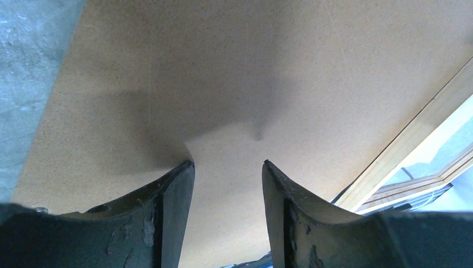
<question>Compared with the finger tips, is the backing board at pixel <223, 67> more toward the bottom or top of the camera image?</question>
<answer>Top.</answer>
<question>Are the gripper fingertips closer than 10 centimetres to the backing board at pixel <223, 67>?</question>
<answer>Yes.</answer>
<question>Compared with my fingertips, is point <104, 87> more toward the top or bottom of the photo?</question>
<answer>Top.</answer>
